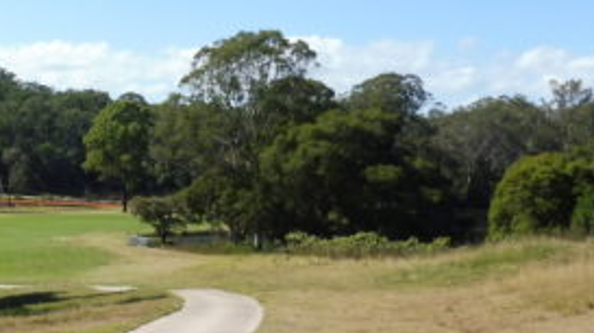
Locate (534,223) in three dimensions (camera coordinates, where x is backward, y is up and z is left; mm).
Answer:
(-57733, -3248, -13465)

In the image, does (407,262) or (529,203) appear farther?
(529,203)

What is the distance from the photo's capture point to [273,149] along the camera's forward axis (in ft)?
201

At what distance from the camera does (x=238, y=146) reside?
223ft

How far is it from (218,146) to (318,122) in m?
9.60

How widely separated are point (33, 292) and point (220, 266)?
35.2 feet

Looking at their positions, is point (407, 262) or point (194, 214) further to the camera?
point (194, 214)

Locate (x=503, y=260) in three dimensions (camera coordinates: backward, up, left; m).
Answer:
(-35.17, -3.29, -7.17)

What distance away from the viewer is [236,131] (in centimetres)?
6783

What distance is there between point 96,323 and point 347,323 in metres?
5.87

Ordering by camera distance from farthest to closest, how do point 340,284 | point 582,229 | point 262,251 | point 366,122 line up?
point 366,122 > point 262,251 > point 582,229 > point 340,284

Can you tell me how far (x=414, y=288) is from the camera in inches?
1265

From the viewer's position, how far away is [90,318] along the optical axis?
917 inches

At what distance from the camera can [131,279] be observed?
41830 mm

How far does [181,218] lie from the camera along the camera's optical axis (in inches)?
2571

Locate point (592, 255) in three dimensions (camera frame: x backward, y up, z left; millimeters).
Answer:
(-33500, -2948, -9668)

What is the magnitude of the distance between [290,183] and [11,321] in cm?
3630

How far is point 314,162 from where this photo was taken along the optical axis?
59.5 m

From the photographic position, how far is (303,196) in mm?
60952

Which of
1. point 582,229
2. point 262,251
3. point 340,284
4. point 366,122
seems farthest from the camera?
point 366,122

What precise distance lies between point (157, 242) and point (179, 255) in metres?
8.71

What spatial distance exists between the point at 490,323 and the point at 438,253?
50.9 ft

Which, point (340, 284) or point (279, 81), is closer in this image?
point (340, 284)
